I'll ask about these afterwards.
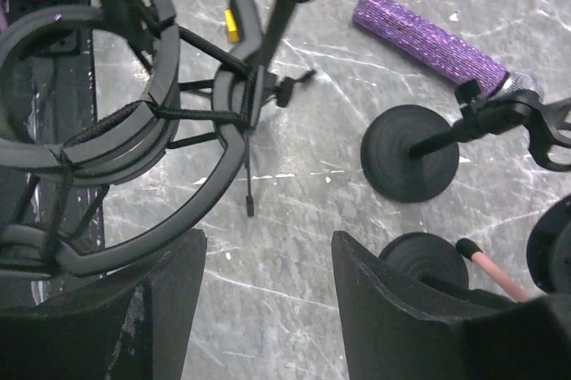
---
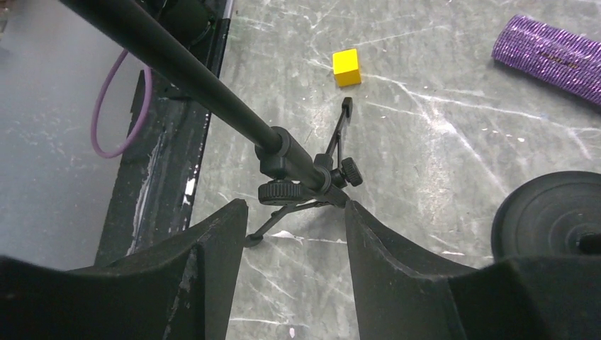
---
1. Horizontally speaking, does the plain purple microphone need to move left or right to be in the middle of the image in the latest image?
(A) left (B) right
A
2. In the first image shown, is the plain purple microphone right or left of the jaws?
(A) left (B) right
B
